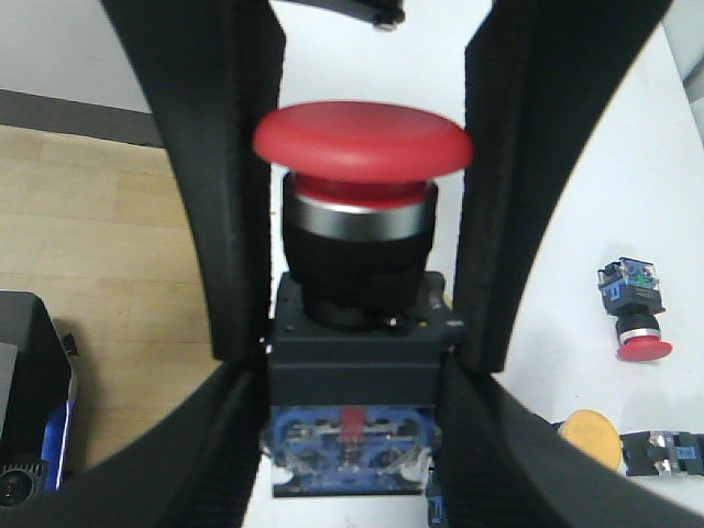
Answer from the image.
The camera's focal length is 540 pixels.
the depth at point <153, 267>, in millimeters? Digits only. 1083
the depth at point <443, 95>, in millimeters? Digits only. 515
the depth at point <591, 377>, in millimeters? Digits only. 423
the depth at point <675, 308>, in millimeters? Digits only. 477
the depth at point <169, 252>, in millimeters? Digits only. 1106
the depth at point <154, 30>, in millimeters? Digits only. 66
